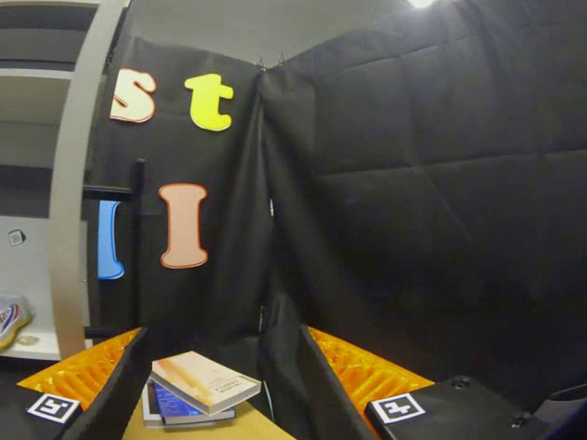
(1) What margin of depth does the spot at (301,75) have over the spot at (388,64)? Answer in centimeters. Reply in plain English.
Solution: by 29 cm
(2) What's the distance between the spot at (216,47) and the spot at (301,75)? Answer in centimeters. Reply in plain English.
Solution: About 43 cm, straight-line.
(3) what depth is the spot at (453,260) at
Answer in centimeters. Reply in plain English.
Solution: Roughly 58 cm.
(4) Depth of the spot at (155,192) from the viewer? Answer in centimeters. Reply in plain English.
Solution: That's 86 cm.
